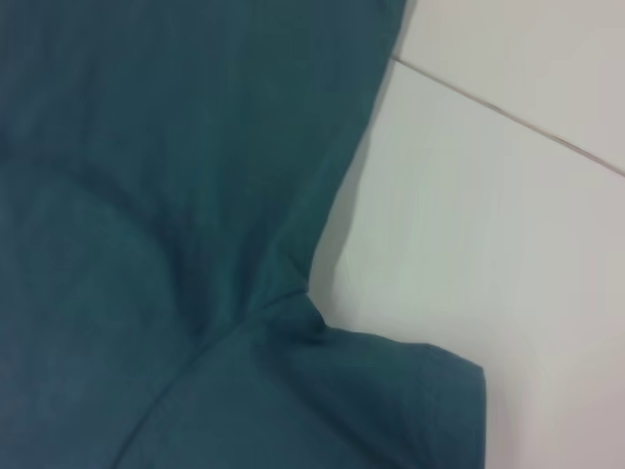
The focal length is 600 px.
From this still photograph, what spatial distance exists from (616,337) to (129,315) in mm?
236

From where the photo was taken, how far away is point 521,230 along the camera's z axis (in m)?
0.31

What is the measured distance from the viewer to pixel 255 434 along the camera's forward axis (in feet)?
0.76

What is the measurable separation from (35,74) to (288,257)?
132 millimetres

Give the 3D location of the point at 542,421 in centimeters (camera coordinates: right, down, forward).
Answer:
(10.6, 8.6, 28.0)

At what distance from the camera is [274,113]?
0.945 feet

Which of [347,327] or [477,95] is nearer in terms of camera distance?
[347,327]

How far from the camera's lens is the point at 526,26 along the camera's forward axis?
1.176 feet

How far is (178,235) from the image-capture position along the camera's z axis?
0.26 m

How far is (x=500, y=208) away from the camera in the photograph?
12.26 inches

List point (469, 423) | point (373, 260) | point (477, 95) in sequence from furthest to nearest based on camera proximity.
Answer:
point (477, 95)
point (373, 260)
point (469, 423)

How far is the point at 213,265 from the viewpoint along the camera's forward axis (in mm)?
255

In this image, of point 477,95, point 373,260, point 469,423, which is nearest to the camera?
point 469,423

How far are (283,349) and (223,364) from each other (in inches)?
1.03

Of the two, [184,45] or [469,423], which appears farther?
[184,45]

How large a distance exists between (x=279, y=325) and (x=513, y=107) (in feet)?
0.60

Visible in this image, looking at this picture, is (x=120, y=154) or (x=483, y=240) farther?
(x=483, y=240)

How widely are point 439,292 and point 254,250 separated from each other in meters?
0.09

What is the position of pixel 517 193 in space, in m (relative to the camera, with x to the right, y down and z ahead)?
(0.107, -0.021, 0.318)

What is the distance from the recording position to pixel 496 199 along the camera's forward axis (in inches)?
12.30

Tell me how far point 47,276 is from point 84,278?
13 millimetres

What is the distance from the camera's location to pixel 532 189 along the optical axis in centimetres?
32.1

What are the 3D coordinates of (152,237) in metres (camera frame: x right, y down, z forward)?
(-0.066, 0.001, 0.251)
